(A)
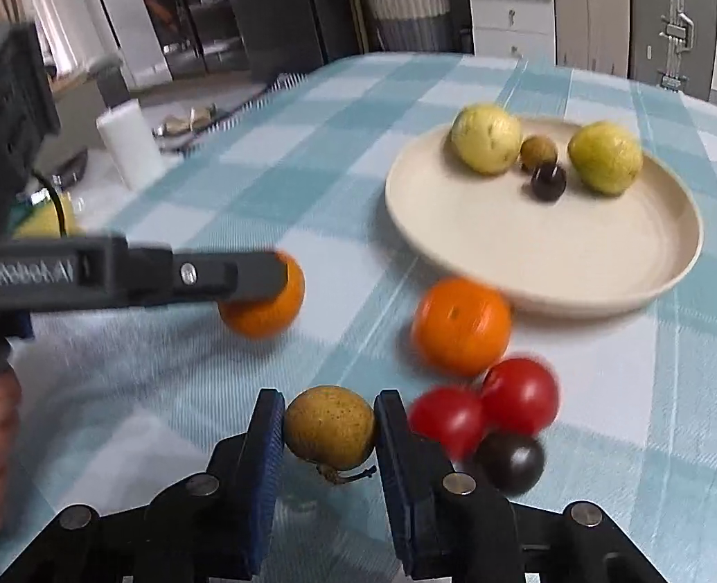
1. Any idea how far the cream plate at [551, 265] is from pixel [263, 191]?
Around 20.8 centimeters.
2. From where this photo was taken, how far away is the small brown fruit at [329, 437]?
The small brown fruit at [329, 437] sits about 10.8 centimeters away.
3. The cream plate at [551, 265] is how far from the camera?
Close to 21.3 centimeters.
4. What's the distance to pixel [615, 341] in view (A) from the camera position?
Depth: 17.7 centimeters.
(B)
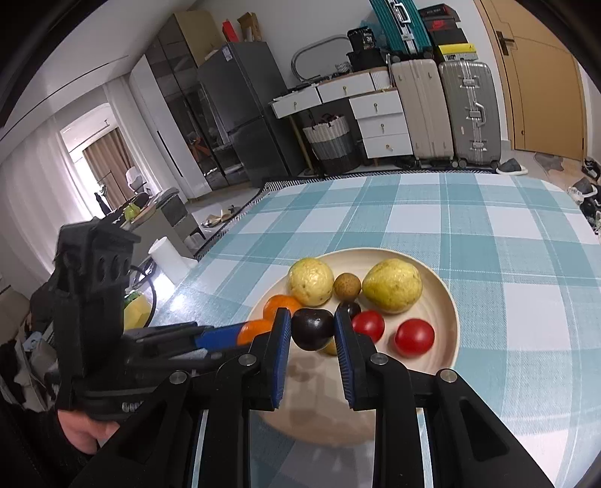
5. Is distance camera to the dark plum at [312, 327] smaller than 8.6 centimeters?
No
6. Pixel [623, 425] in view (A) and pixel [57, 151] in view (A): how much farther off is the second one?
I'd say 77.3 centimeters.
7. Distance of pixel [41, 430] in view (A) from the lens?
That's 18.1 centimeters.
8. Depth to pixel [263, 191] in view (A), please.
About 30.8 centimeters.
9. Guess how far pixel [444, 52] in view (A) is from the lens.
I'd estimate 169.7 centimeters.
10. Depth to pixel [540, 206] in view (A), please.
Its depth is about 24.8 centimeters.
